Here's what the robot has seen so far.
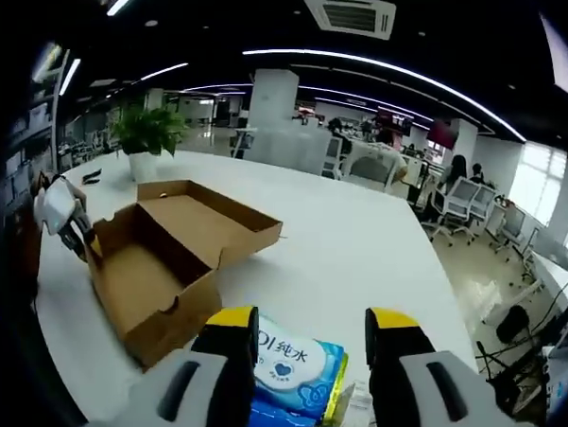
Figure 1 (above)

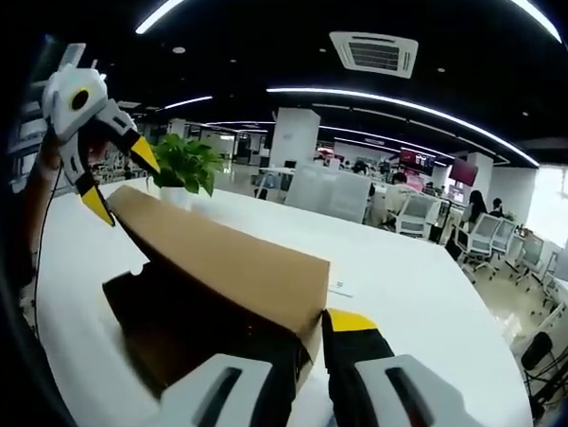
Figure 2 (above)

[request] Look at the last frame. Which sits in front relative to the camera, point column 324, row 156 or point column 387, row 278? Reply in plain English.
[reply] Point column 387, row 278 is closest.
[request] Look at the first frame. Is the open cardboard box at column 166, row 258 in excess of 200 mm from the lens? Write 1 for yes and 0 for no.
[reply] 1
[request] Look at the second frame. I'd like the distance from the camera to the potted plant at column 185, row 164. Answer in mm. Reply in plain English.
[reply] I'd say 651 mm.
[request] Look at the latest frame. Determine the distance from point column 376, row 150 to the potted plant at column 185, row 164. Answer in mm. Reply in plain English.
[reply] About 5507 mm apart.
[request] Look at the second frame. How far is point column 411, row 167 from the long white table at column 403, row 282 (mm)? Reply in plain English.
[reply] Best guess: 3052 mm.
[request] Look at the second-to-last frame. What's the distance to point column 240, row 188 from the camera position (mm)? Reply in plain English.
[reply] I'd estimate 722 mm.
